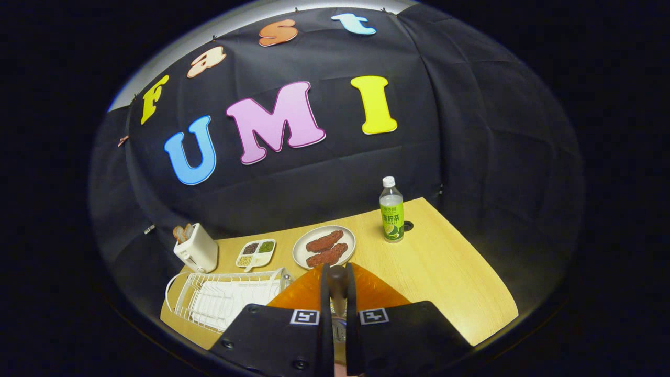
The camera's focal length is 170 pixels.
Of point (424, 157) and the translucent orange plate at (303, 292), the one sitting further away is point (424, 157).
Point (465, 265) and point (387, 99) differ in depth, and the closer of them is point (465, 265).
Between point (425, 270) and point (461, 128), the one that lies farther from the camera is point (461, 128).
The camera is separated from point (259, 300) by 343 mm.
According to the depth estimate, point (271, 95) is 516 mm from the camera.
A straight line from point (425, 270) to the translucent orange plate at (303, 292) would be 356 mm long.
